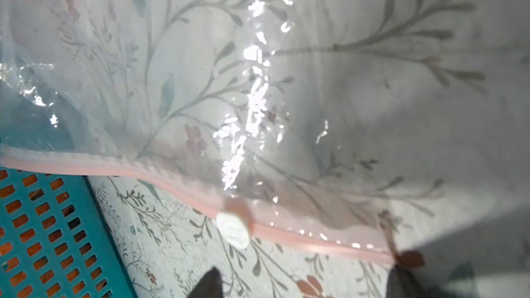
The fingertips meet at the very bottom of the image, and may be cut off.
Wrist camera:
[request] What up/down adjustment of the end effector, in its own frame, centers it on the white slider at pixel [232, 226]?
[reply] down 24 millimetres
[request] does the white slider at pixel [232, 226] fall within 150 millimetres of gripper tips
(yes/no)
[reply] yes
